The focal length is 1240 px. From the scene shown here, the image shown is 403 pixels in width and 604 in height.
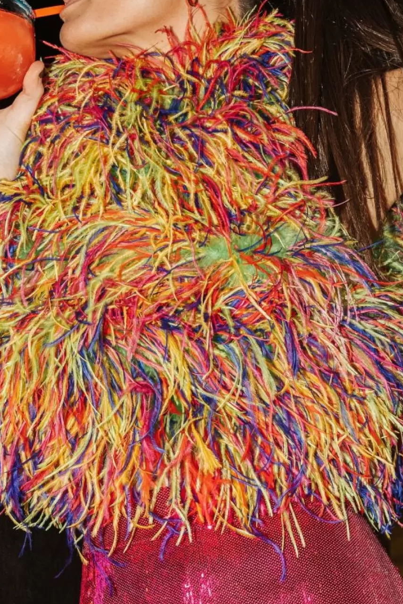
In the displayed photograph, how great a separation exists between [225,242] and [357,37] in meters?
0.33

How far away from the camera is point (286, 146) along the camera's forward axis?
1.35 meters

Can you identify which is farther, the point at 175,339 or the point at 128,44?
the point at 128,44

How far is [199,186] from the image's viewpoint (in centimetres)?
128

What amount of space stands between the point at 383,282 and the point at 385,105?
190mm

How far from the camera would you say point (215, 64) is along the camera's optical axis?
1.38 meters

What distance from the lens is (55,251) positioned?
1307 millimetres

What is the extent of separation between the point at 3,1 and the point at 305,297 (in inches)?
20.9

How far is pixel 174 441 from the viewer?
1.26 meters

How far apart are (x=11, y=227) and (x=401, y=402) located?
0.47 metres

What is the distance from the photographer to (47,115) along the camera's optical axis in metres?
1.42

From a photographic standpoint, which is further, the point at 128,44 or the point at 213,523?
the point at 128,44

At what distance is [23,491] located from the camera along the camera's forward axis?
1.39 meters

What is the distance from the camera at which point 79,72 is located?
1.44 metres

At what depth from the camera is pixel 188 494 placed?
125 cm

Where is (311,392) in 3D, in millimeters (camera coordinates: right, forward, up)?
(111, 1266, -92)

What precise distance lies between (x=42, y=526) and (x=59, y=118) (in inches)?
19.8

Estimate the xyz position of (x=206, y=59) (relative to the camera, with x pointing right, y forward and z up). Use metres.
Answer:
(0.00, 1.38, 0.26)

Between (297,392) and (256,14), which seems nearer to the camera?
(297,392)

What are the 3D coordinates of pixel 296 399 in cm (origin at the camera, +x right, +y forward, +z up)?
(10, 126, -10)

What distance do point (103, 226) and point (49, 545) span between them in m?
0.75
